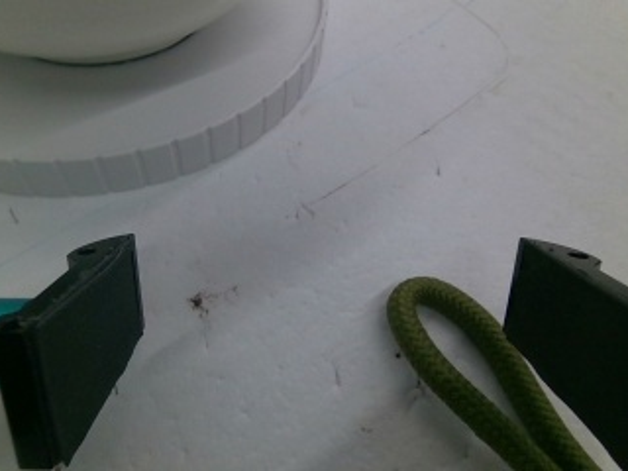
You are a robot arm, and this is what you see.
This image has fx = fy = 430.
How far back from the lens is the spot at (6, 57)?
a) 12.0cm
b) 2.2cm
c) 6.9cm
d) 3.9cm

a

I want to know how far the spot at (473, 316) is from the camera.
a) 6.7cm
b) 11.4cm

b

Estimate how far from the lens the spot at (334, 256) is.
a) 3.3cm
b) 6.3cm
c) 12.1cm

c

